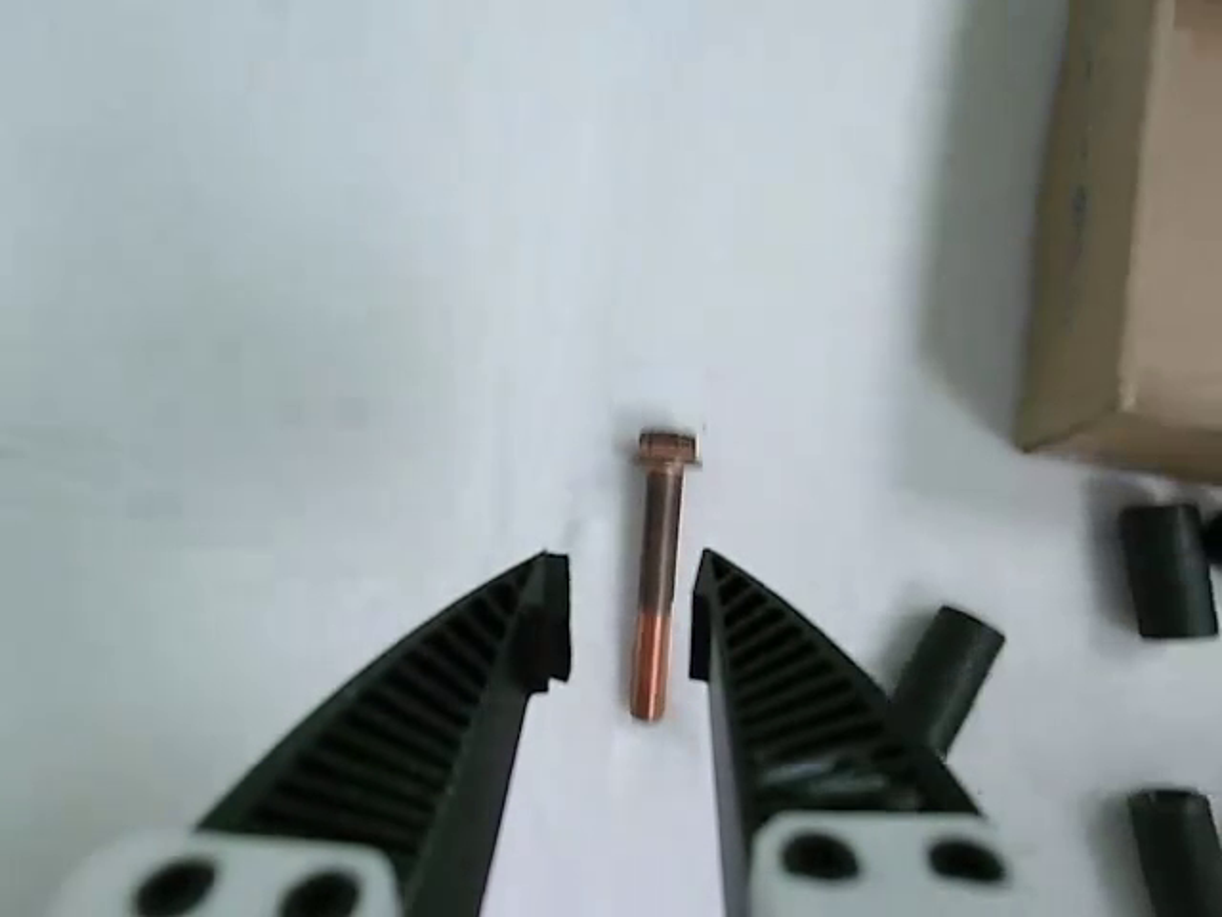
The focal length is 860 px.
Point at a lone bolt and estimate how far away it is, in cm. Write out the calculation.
Pixel: (661, 516)
Edge pixels: (661, 717), (669, 431)
Span in the image = √((669 − 661)² + (717 − 431)²) = 286 px
Actual span ≈ 7.5 cm
Depth = focal length × actual span ÷ span in the image = 860 × 7.5 ÷ 286 = 22.6 cm
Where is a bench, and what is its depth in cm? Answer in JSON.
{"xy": [287, 287], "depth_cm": 25.0}
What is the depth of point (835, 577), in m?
0.233
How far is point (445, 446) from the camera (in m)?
0.242
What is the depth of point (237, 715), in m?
0.231
